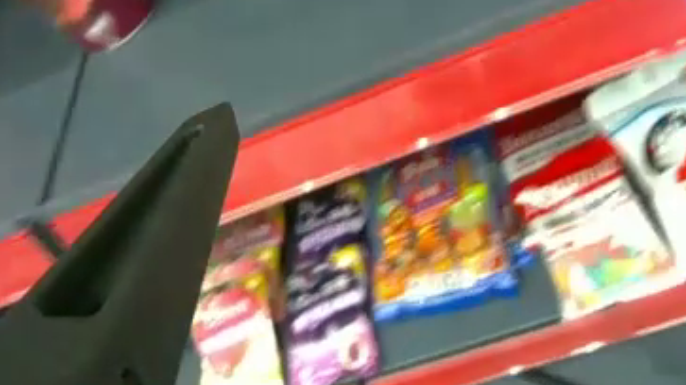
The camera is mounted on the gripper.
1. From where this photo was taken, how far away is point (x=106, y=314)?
8.5 centimeters
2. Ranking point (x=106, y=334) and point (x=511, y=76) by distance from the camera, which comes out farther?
point (x=511, y=76)
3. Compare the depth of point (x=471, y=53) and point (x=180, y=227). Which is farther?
point (x=471, y=53)
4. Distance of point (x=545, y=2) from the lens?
26.9 centimeters
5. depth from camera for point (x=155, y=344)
9.4 centimeters
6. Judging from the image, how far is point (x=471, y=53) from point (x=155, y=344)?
22.1 centimeters
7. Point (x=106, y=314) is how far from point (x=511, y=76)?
23.4 centimeters
